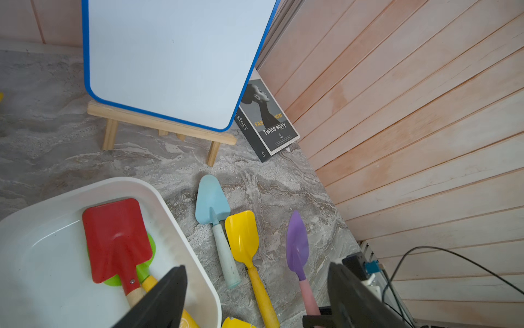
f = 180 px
(1) In this camera frame, is the yellow handle at <266, 309> above or below where the gripper is pointing, i.e. should it move up or down?
a: up
b: down
Solution: b
(2) Quick check: fingertips to the light blue shovel at <211, 211>, along the approach axis, how far?
a: 382 millimetres
b: 224 millimetres
Solution: b
(3) Give me the range from the camera to the red shovel at <119, 246>.
a: 149 millimetres
b: 88 millimetres
c: 253 millimetres
d: 429 millimetres
Solution: c
(4) How far ahead, along the approach direction, is the yellow handle at <266, 309> from the gripper fingers?
a: 261 millimetres
b: 123 millimetres
c: 179 millimetres
Solution: b
(5) My fingers vs the yellow handle at <266, 309>: how far apart, left to right?
Solution: right by 17 millimetres
(6) How far left or right of the fingertips is the red shovel at <119, 246>?
a: left by 190 millimetres
b: right by 190 millimetres
Solution: a
